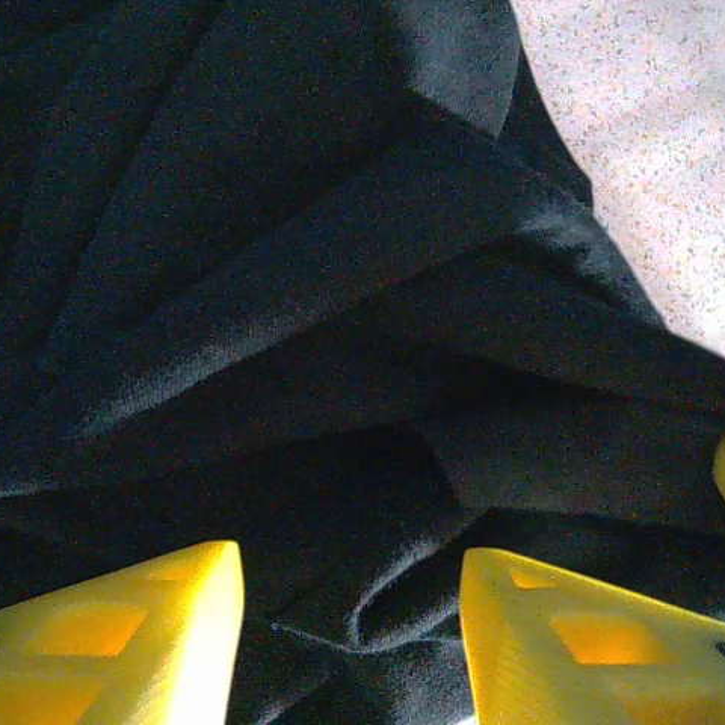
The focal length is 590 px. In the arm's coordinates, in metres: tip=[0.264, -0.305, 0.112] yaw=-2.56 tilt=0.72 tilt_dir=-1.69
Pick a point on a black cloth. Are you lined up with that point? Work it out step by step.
Black cloth: pixel (260, 278)
Going straight down, the gripper lands at: (299, 548)
Gap right in the picture ~ -0.013 m
Gap up in the picture ~ 0.048 m
Picture right, in the arm's axes = (cos(yaw), sin(yaw)) = (cos(-2.56), sin(-2.56)) = (-0.836, -0.549)
Picture up, in the arm's axes = (-sin(yaw), cos(yaw)) = (0.549, -0.836)
Move = gap right * picture right + gap up * picture up = -0.013 * (-0.836, -0.549) + 0.048 * (0.549, -0.836) = (0.037, -0.033) m
New position = tip + move = (0.264, -0.305) + (0.037, -0.033) = (0.301, -0.338) m
Distance to move = sqrt(0.037**2 + (-0.033)**2) = 0.050 m
Lined up (within 0.02 m)? 0.050 >= 0.02, so no
